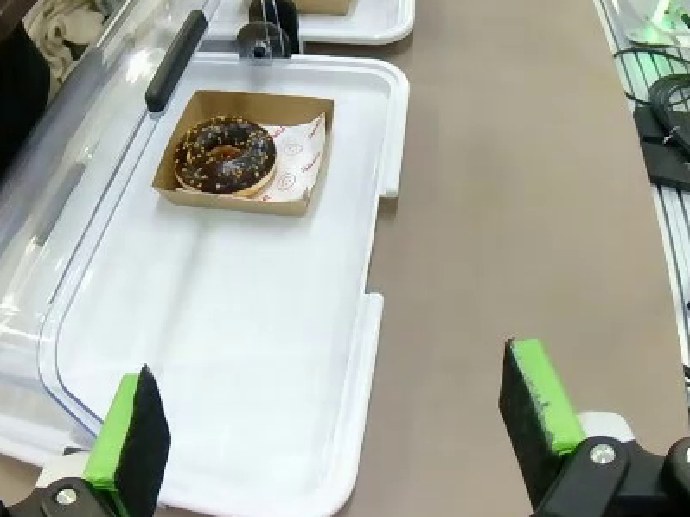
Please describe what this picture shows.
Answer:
The picture shows a chocolate-covered donut in an open box on a white tray with a raised clear cover, with two green and black gripper fingers in the foreground.
I'm about to grab the chocolate donut at x=225, y=154. How wide is it, in cm?
Answer:
9.3
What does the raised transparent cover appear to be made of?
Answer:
It appears to be made of clear plastic.
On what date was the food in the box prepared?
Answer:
The photo does not show that.
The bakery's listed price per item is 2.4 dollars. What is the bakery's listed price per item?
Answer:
2.4 dollars.
